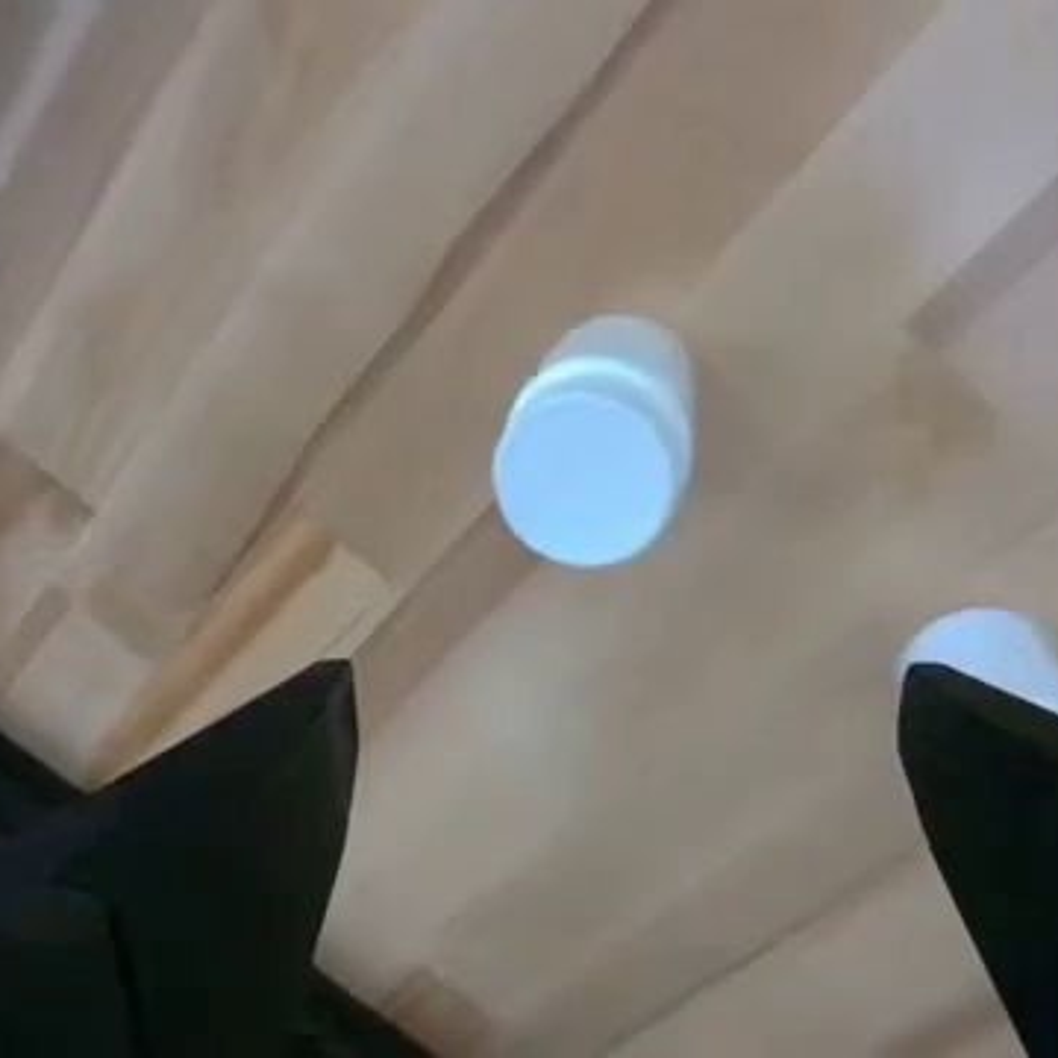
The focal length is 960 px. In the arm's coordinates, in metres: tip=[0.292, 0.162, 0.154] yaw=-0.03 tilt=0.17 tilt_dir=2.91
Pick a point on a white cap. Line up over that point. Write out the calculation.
White cap: pixel (592, 456)
Spot straight below the gripper: (669, 514)
Offset right in the image ≈ -0.014 m
Offset up in the image ≈ 0.012 m
Image right, in the arm's axes = (cos(yaw), sin(yaw)) = (cos(-0.03), sin(-0.03)) = (1.000, -0.030)
Image up, in the arm's axes = (-sin(yaw), cos(yaw)) = (0.030, 1.000)
Move = offset right × image right + offset up × image up = -0.014 × (1.000, -0.030) + 0.012 × (0.030, 1.000) = (-0.014, 0.012) m
New position = tip + move = (0.292, 0.162) + (-0.014, 0.012) = (0.278, 0.174) m
Length of the move = √((-0.014)² + 0.012²) = 0.018 m
Lined up to begin with (within 0.02 m)? 0.018 < 0.02, so yes
